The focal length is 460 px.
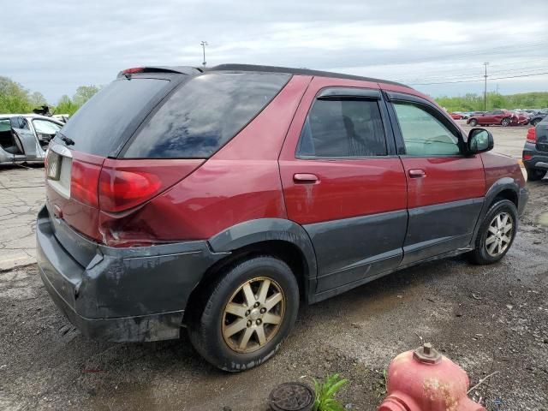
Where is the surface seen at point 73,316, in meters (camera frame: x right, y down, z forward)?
(-1.04, 0.57, 2.36)

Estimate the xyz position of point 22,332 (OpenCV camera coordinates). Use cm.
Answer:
(-174, 88, 317)

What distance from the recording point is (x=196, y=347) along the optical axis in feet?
8.35

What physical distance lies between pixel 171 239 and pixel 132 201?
0.88 ft

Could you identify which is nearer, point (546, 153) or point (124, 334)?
point (124, 334)

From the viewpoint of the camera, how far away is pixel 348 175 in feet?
9.66

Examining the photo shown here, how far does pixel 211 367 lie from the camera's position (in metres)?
2.77

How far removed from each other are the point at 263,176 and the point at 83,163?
0.96 metres

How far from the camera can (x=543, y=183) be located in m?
9.19

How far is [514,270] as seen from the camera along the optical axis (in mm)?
4414

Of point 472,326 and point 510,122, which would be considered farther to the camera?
point 510,122

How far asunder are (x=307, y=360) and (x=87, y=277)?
1.42 metres

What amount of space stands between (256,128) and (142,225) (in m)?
0.85

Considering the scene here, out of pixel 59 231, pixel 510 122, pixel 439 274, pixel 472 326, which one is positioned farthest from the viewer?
pixel 510 122

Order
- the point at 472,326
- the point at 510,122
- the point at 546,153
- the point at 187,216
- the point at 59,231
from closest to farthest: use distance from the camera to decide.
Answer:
the point at 187,216, the point at 59,231, the point at 472,326, the point at 546,153, the point at 510,122

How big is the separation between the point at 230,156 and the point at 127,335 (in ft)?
3.50

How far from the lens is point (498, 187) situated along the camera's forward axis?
13.8ft

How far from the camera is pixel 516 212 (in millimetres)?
4559

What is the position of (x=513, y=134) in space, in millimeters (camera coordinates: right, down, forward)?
(14868, -4442, 28359)

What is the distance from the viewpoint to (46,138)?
463 inches

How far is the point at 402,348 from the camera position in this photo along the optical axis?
2.98m

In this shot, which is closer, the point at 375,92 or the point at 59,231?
the point at 59,231

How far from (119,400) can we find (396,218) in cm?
214
